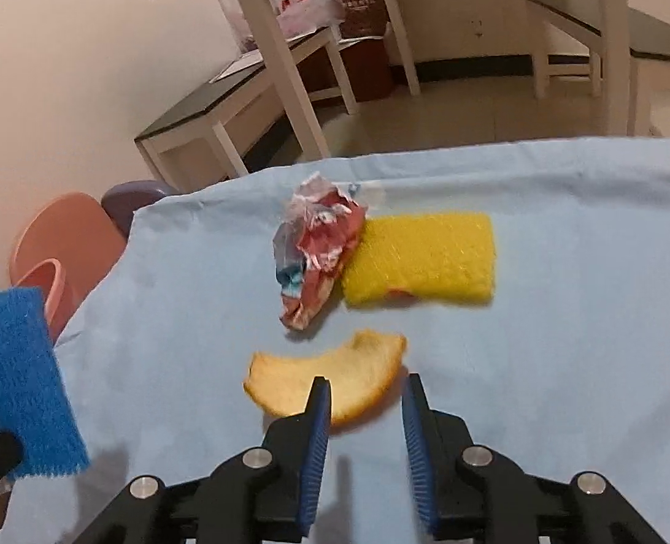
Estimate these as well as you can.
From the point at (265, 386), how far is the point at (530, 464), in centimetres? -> 11.4
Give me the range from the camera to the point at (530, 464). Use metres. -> 0.114
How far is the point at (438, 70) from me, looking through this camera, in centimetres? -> 153.6
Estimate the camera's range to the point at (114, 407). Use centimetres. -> 20.8
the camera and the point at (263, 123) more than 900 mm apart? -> Yes
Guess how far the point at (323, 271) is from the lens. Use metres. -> 0.190
